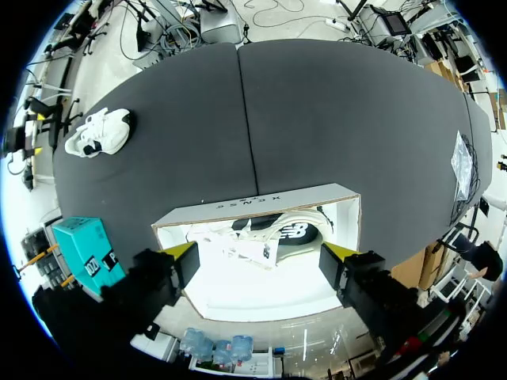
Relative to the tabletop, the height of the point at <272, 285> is two centimetres.
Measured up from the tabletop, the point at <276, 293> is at three centimetres.
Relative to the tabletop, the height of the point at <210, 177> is zero centimetres.
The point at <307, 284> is two centimetres above the tabletop.
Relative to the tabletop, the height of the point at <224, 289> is two centimetres.
